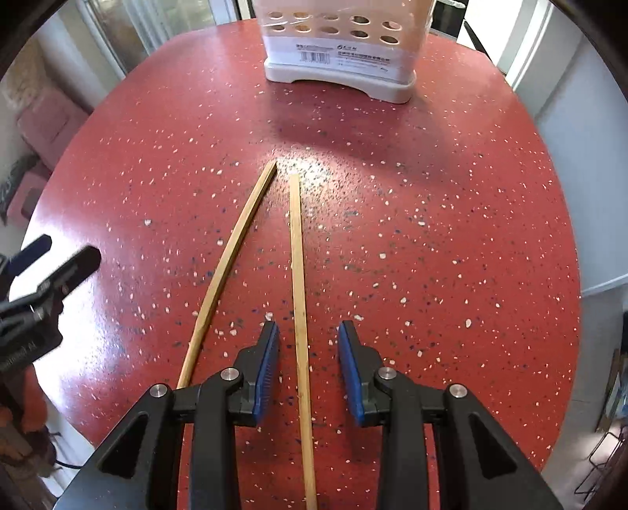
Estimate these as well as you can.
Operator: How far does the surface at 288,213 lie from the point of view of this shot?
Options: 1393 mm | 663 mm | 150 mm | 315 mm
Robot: 150 mm
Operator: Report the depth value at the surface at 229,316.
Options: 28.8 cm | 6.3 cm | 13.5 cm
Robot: 13.5 cm
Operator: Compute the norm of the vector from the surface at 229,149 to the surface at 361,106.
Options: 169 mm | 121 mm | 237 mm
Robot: 121 mm
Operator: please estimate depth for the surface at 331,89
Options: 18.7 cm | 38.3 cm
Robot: 18.7 cm
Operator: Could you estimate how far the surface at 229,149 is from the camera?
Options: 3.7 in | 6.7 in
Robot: 6.7 in
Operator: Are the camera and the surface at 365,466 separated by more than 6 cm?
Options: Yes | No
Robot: Yes
